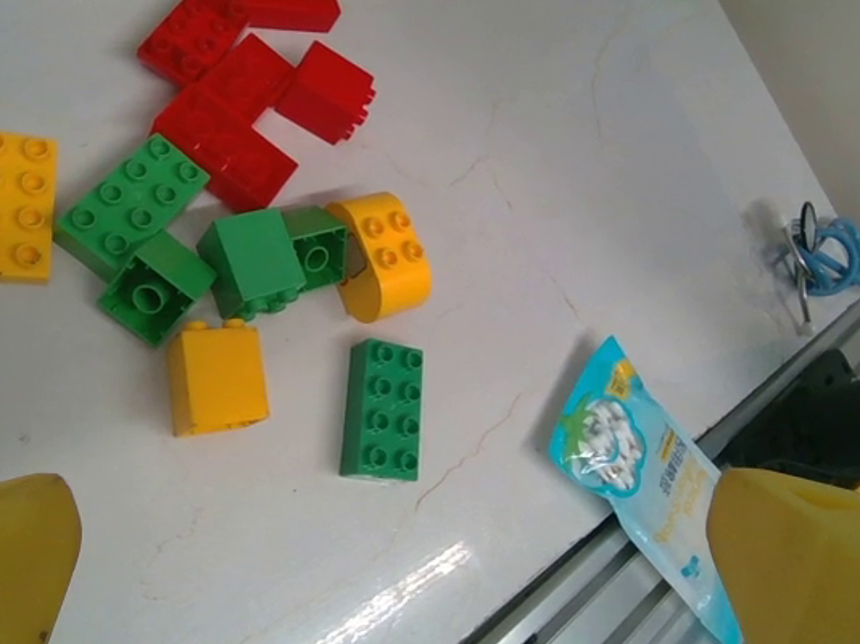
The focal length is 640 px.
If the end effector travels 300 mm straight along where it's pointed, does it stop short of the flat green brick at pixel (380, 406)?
no
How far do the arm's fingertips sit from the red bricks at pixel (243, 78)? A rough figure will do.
267 mm
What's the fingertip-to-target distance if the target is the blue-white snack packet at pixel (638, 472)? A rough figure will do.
323 mm
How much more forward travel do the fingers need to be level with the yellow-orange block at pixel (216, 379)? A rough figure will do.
137 mm
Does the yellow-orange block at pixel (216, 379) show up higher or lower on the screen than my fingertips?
higher
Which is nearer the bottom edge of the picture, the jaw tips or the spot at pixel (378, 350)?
the jaw tips
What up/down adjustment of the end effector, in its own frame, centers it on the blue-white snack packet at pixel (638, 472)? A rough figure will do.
194 mm down
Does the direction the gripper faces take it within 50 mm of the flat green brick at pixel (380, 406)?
no
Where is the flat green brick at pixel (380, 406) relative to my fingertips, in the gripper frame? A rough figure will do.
3 mm left, 114 mm down, 170 mm forward
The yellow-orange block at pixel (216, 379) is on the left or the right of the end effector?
left
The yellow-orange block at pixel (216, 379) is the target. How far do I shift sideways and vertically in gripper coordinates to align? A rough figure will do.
68 mm left, 76 mm down
